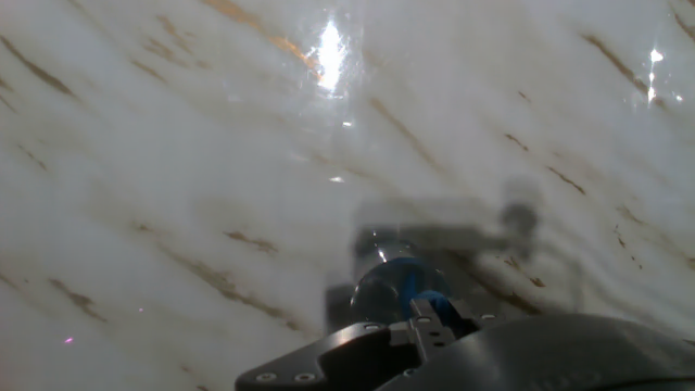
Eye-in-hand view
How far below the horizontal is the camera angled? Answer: 83 degrees
